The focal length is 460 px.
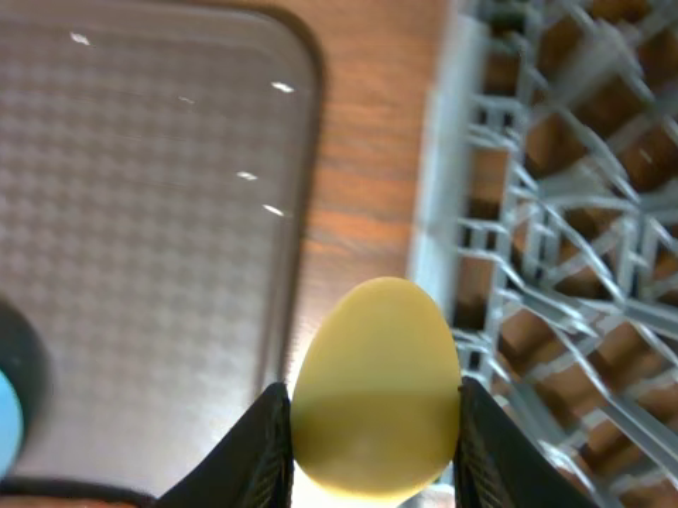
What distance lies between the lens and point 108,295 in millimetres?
299

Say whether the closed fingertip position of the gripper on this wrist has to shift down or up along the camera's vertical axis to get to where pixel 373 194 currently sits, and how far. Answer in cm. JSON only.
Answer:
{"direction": "up", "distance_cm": 7.0}

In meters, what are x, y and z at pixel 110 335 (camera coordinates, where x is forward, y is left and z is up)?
(0.300, 0.145, -0.052)

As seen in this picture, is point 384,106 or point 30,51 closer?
point 384,106

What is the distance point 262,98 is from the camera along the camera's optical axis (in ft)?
0.905

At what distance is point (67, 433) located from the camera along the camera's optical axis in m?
0.309

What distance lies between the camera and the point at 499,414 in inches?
3.15

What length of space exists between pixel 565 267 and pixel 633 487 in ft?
0.439

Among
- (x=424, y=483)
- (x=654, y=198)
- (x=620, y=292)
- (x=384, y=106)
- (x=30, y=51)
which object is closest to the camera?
(x=424, y=483)

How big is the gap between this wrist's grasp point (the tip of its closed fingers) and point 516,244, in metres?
0.185

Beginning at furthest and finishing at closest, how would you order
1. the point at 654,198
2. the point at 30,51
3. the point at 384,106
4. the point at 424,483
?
the point at 30,51 → the point at 384,106 → the point at 654,198 → the point at 424,483

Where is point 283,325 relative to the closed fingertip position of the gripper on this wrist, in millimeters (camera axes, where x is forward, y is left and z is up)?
(185, 38, -9)

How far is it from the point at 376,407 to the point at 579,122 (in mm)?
211

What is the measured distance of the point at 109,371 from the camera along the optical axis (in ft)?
0.989

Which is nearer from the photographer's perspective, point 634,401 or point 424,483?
point 424,483

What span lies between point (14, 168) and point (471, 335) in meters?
0.306

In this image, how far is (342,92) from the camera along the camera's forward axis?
271mm

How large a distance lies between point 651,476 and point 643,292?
0.098 meters

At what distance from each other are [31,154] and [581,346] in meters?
0.351

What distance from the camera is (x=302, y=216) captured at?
10.94 inches

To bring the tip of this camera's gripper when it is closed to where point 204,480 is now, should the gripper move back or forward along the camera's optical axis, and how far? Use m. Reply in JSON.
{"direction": "back", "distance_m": 0.036}

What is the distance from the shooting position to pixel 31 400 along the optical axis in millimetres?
312

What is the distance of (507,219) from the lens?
241mm

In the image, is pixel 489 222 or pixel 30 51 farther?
pixel 30 51

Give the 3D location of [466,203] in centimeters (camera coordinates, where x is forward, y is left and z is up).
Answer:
(25.8, -7.3, 2.9)

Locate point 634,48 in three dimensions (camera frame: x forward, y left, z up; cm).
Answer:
(23.2, -15.7, 10.9)

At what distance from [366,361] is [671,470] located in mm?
167
